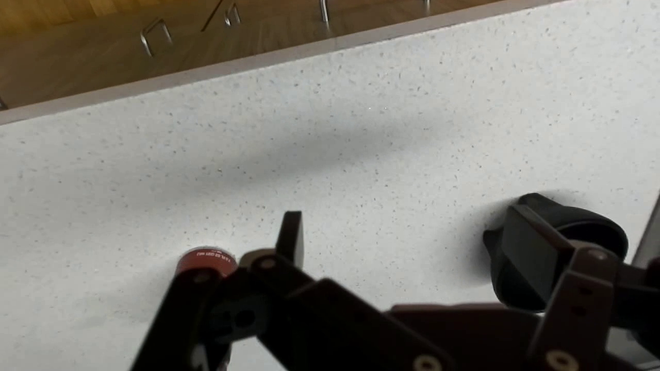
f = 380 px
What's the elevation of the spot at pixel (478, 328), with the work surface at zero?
Roughly 8.8 inches.
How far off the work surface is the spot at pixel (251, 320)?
Roughly 7.9 inches.
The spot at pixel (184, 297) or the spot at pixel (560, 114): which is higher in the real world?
The spot at pixel (184, 297).
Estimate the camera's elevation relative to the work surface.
Roughly 10.6 inches.
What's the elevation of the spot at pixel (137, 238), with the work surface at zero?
Roughly 0.0 inches.
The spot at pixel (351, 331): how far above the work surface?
Roughly 8.8 inches.
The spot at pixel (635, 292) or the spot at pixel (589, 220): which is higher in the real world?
The spot at pixel (635, 292).
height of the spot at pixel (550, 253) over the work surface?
Roughly 7.5 inches.
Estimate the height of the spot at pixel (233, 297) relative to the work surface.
Roughly 7.8 inches.
